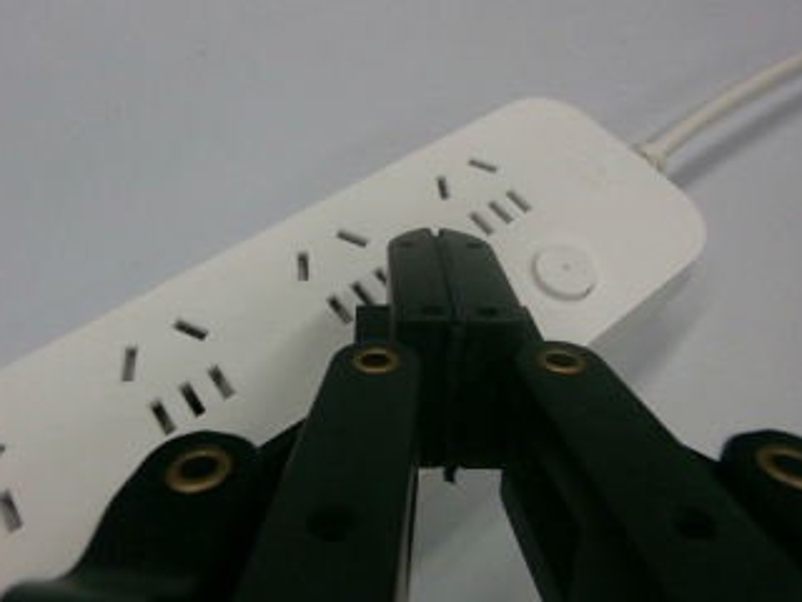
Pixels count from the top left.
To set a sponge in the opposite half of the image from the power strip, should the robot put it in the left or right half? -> right
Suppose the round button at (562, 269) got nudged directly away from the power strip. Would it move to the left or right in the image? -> right
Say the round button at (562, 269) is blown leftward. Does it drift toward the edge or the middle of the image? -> the middle
